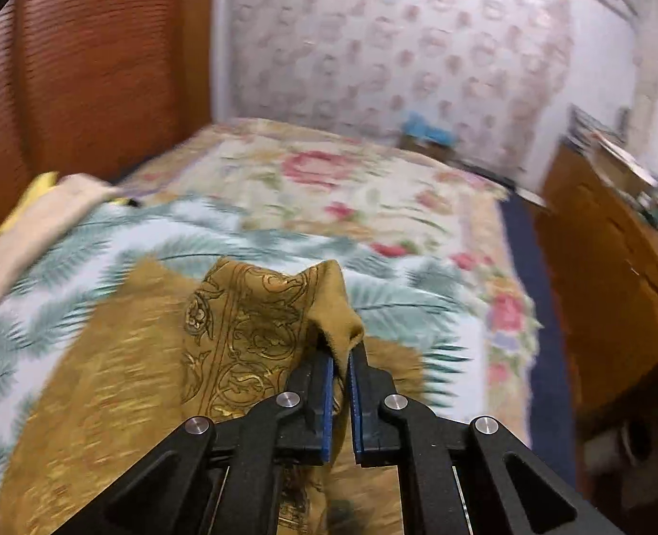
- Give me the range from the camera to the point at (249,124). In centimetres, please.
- 126.0 centimetres
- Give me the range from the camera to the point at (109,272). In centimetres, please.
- 25.6 centimetres
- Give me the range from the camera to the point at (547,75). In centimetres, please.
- 111.7 centimetres
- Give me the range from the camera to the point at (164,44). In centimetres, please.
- 80.1 centimetres
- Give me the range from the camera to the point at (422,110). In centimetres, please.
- 162.4 centimetres
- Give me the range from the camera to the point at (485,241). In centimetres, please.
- 82.5 centimetres
